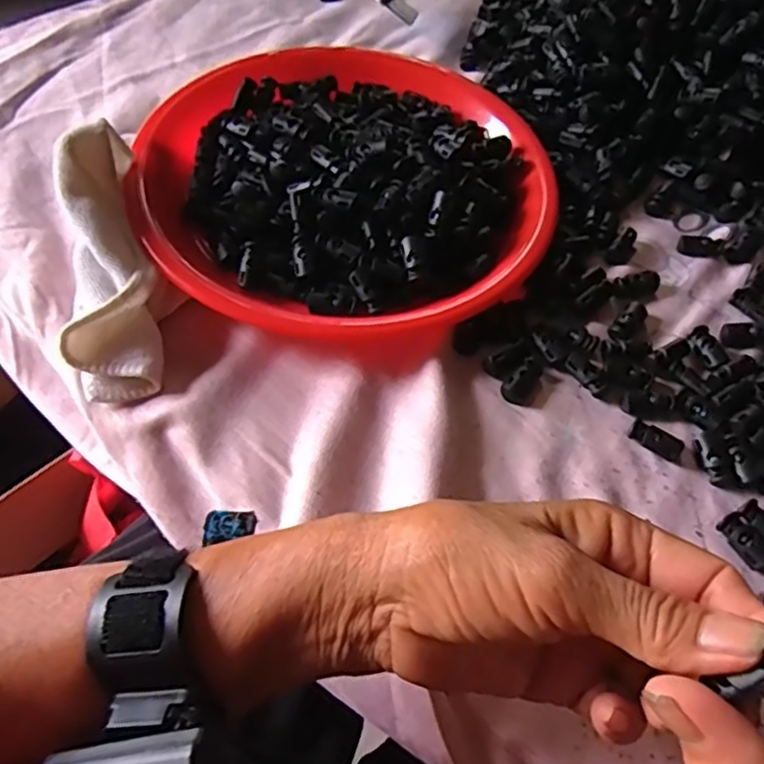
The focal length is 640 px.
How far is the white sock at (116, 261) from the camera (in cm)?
34.4
